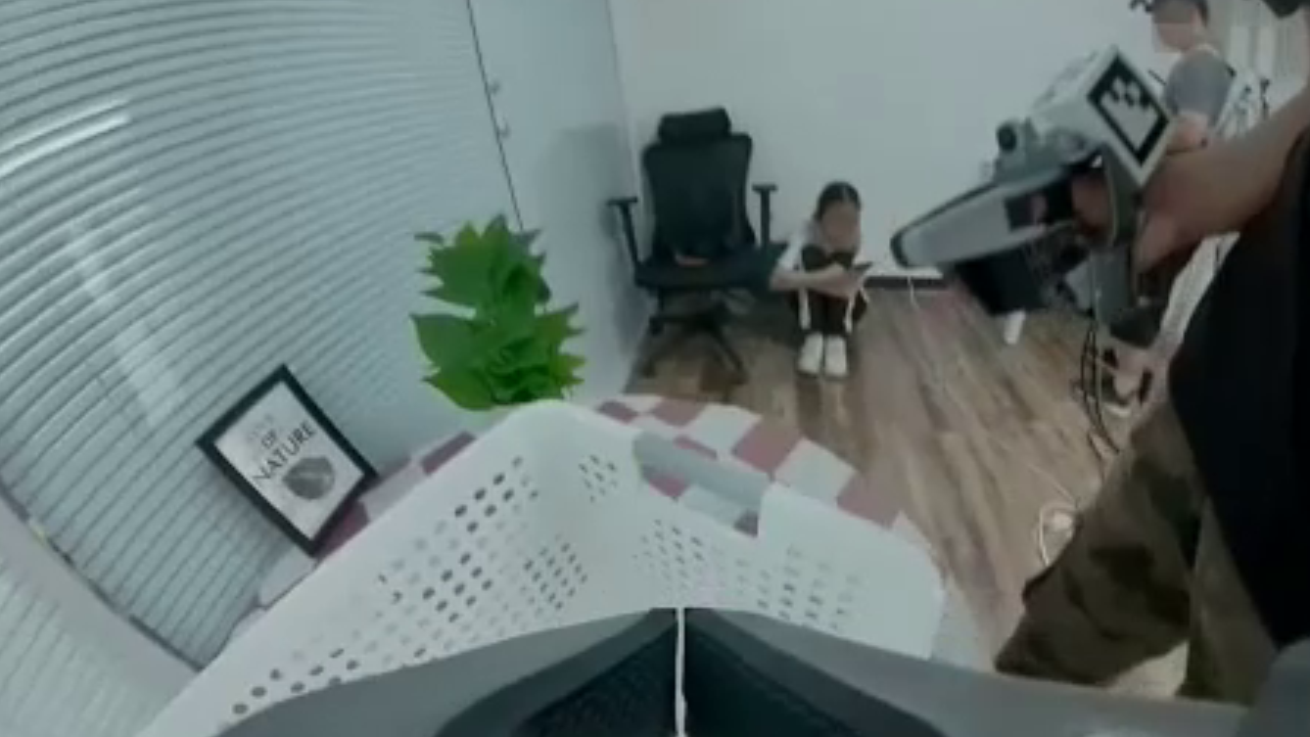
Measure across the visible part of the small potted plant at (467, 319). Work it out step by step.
True size: about 15.2 cm
Opposite edges: (415, 330), (548, 304)
Size in pixels = sqrt((548 - 415)^2 + (330 - 304)^2) = 136 px
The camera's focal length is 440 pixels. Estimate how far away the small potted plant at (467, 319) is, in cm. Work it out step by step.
Depth = focal length * true size / size in pixels = 440 * 15.2 / 136 = 49.2 cm
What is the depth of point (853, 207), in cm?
171.8
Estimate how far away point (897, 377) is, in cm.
180.7
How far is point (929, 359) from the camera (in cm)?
187.9
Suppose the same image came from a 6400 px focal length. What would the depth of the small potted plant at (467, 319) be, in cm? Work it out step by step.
Depth = focal length * true size / size in pixels = 6400 * 15.2 / 136 = 715.3 cm
